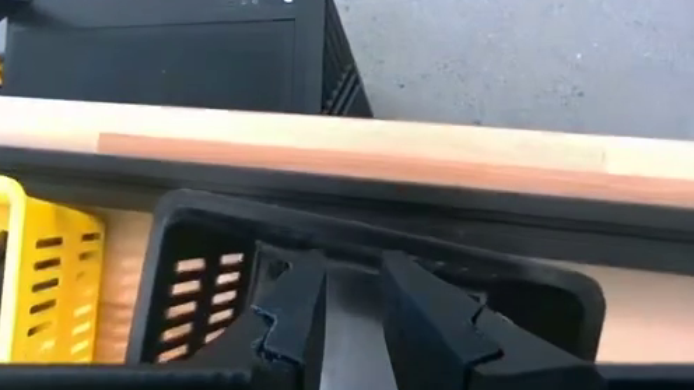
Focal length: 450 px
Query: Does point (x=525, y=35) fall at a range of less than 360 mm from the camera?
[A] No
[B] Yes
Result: [A] No
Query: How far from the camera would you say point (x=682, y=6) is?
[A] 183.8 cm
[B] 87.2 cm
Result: [B] 87.2 cm
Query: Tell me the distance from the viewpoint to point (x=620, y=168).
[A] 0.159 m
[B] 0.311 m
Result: [A] 0.159 m
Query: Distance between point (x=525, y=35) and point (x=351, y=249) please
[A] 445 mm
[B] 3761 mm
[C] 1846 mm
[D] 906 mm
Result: [D] 906 mm
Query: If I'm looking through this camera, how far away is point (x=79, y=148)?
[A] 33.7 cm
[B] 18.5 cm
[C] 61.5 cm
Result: [B] 18.5 cm
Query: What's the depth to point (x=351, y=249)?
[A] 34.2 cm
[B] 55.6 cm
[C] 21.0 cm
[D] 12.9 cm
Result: [D] 12.9 cm
